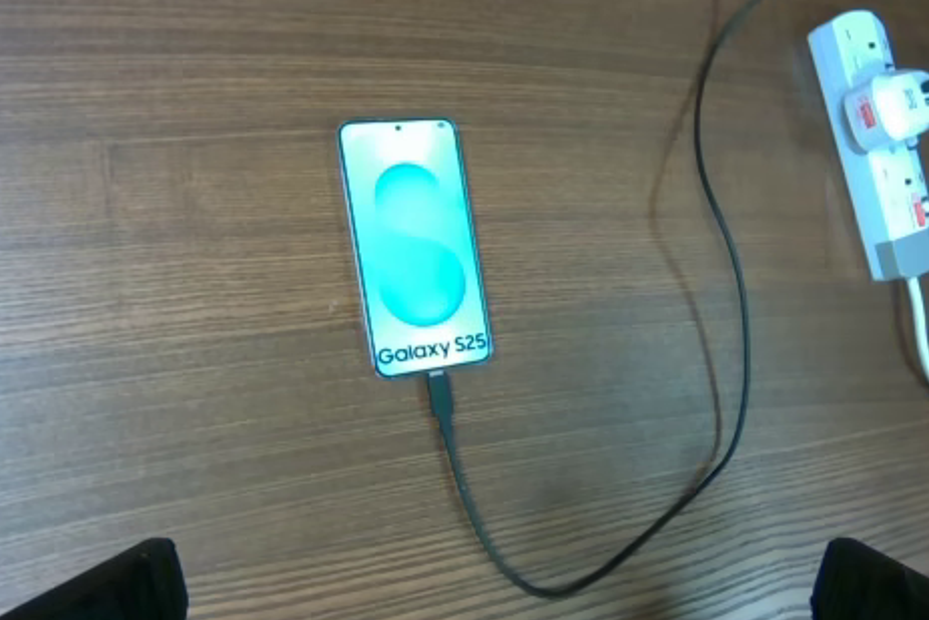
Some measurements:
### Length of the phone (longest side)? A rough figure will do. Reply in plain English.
Probably 6 in.

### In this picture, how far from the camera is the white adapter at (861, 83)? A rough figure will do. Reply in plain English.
The white adapter at (861, 83) sits about 19 in away.

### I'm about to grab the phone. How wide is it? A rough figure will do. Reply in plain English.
3 in, roughly.

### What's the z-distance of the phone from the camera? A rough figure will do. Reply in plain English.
Maybe 15 in.

